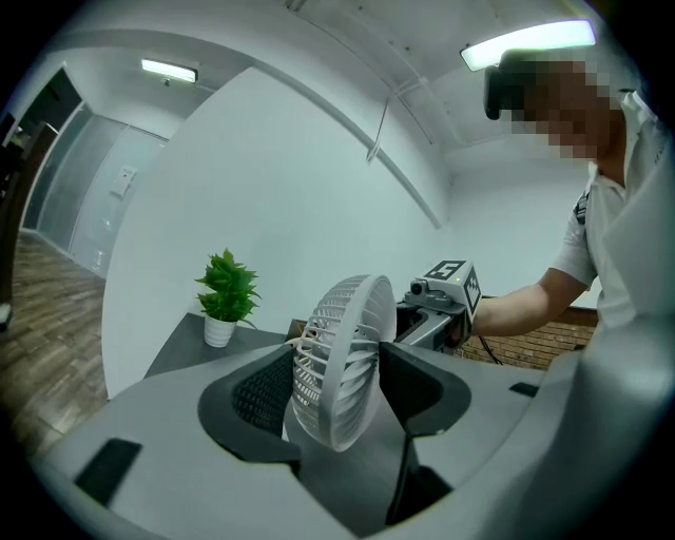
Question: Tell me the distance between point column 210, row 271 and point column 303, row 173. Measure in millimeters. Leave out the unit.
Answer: 665

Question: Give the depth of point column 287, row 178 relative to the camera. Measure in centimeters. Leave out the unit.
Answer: 72.3

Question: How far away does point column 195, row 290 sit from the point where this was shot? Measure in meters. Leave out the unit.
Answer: 0.528

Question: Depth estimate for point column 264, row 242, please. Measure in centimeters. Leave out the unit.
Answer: 68.9

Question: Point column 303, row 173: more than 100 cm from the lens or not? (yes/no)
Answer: no

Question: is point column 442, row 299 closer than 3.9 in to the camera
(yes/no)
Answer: no

